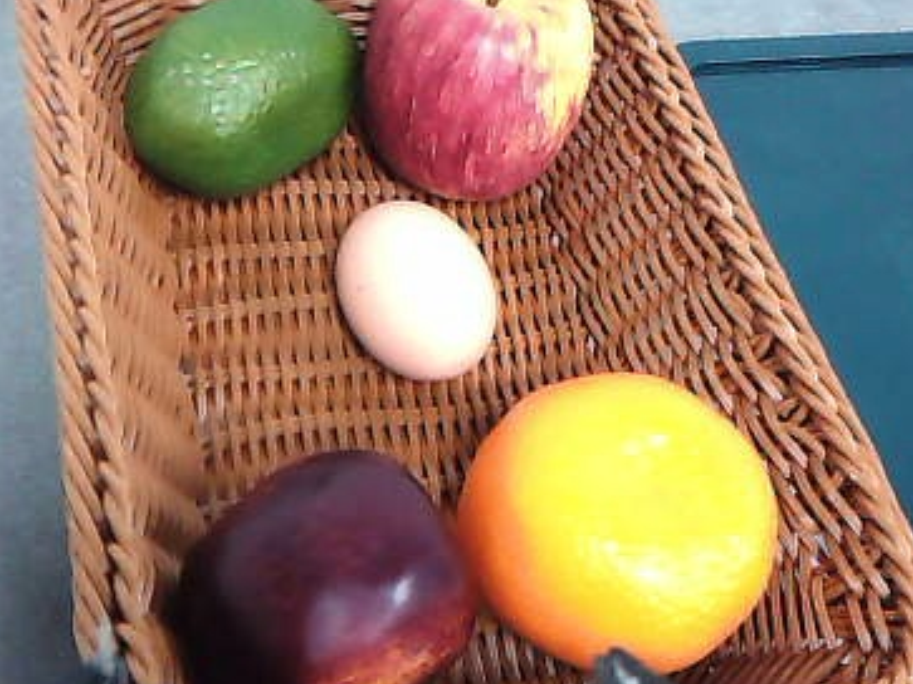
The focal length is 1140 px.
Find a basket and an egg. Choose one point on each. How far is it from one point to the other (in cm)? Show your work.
Basket: at (124, 443), depth ≈ 26.5 cm
Egg: at (413, 292), depth ≈ 31.9 cm
Offset in the image plane ≈ 8.0 cm
Depth offset = 31.9 - 26.5 = 5.4 cm
Distance = √(offset in the image plane² + depth offset²) = √(8.0² + 5.4²) = 9.7 cm
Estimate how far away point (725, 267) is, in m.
0.326
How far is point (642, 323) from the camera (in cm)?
34.7
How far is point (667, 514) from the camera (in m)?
0.264
